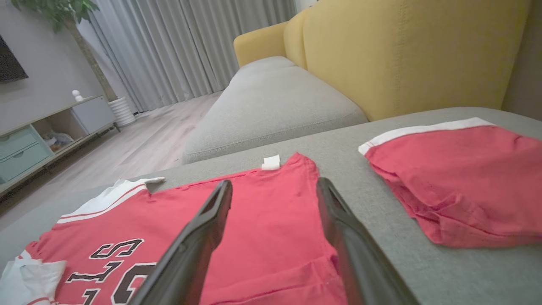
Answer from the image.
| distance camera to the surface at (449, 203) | 16 cm |
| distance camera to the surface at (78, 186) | 147 cm |
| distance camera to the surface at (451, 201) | 16 cm |
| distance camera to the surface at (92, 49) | 280 cm |
